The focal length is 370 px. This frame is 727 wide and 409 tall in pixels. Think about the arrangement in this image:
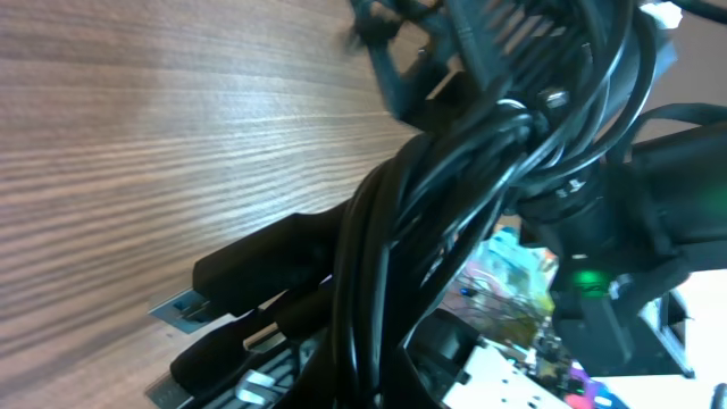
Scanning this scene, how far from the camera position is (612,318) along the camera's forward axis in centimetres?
20.6

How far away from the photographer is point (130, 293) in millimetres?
261

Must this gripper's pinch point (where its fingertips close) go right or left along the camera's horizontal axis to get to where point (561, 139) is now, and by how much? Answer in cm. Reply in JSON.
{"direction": "right", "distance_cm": 6.9}

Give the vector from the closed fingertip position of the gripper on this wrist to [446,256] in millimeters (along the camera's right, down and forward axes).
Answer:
(24, -20, 7)

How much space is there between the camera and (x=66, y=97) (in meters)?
0.211

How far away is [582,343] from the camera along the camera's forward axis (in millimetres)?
226

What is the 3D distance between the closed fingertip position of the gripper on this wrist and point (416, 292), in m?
0.019

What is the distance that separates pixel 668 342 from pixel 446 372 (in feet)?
0.620

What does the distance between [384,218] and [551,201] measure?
0.143 m

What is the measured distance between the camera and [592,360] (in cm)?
22.9

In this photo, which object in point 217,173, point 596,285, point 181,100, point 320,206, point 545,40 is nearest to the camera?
point 545,40

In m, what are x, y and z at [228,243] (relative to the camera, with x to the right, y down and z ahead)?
(-0.117, 0.033, 0.318)

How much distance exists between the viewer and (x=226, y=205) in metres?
0.310

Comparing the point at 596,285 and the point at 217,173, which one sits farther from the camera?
the point at 217,173

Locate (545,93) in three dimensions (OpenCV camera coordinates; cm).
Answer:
(6.4, -3.9, 12.9)

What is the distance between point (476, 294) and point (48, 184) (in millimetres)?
2644

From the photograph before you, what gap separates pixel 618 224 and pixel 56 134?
1.073ft

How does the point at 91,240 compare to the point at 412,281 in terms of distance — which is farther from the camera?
the point at 91,240

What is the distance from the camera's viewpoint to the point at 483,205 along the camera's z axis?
104 mm

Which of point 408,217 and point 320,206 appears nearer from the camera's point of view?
point 408,217

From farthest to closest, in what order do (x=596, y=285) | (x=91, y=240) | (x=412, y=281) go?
(x=91, y=240) → (x=596, y=285) → (x=412, y=281)

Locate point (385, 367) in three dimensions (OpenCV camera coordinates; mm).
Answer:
(4, 29, 67)

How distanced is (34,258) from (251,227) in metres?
0.152

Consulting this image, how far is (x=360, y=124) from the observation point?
0.432m

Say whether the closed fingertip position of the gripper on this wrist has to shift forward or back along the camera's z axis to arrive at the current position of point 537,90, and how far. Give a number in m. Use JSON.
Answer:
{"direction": "forward", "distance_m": 0.036}

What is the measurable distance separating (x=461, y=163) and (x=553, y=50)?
2.47 inches

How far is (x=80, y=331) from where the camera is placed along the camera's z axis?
0.240 metres
